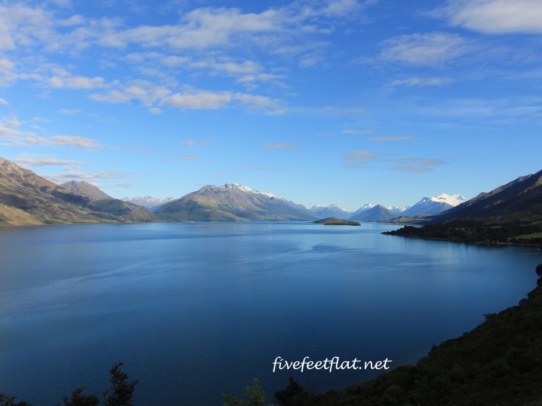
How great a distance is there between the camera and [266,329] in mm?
43455

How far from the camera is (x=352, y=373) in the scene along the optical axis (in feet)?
105

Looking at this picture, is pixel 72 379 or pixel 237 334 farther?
pixel 237 334

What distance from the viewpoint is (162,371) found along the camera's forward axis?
3210cm

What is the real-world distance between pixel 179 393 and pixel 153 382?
3106mm

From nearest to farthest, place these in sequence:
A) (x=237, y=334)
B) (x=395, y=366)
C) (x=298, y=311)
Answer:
(x=395, y=366) → (x=237, y=334) → (x=298, y=311)

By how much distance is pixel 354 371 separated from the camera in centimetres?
3217

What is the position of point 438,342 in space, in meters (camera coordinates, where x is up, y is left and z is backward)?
(-14.76, -17.53, -38.58)

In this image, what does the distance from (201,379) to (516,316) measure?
98.4 feet

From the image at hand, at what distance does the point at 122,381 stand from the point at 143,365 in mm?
8804

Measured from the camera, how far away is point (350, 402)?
75.7 feet

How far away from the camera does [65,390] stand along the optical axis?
28702 mm

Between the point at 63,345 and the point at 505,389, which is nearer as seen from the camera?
the point at 505,389

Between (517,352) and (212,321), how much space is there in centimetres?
3279

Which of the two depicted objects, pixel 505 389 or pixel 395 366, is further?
pixel 395 366

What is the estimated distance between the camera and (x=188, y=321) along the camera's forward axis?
46.9 m

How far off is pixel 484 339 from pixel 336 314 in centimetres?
2058

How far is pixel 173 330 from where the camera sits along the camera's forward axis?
43.0m

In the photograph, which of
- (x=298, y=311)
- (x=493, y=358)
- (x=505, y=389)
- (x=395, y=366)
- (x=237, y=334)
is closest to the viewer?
(x=505, y=389)

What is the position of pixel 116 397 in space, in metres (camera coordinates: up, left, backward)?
(-13.15, 10.41, -24.09)

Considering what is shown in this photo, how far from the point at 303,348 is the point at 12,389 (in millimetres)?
25771

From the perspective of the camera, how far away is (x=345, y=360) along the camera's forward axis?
34.3m

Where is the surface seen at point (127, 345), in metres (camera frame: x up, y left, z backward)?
(-15.35, 15.32, -38.28)
